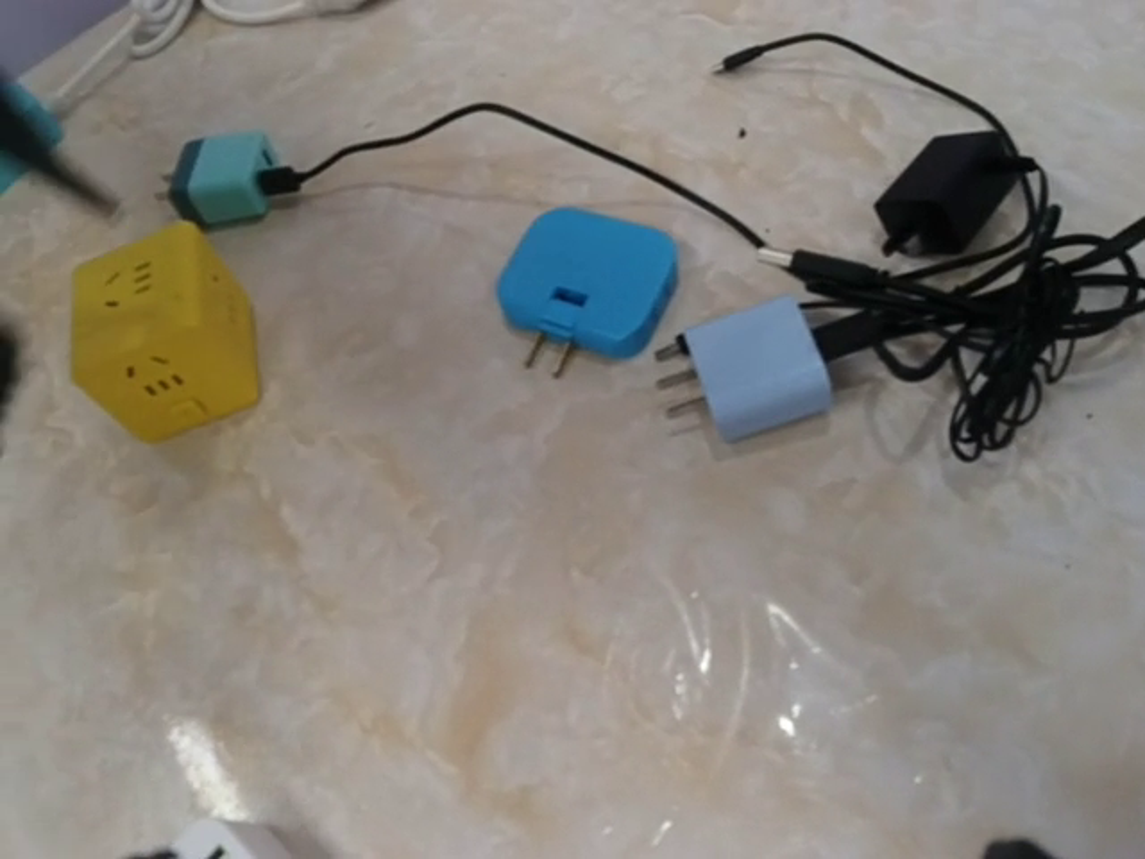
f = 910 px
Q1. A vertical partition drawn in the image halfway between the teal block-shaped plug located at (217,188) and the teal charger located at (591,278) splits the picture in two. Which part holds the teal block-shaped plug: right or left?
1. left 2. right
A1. 1.

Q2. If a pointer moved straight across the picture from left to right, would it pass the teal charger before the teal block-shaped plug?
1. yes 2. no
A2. 2.

